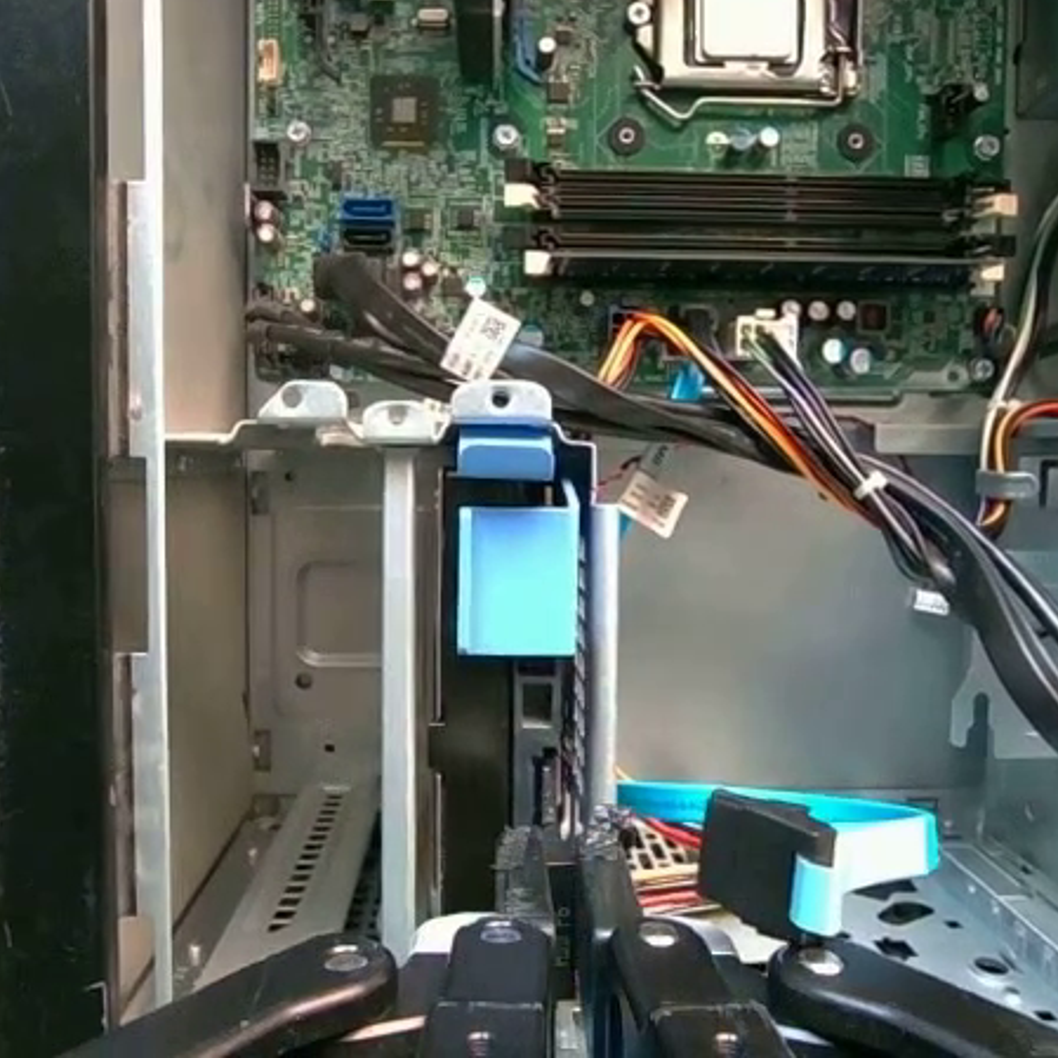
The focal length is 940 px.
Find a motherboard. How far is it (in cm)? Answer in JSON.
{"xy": [736, 133], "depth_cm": 29.7}
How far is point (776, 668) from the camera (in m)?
0.329
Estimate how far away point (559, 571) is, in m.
0.163
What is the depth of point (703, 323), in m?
0.272
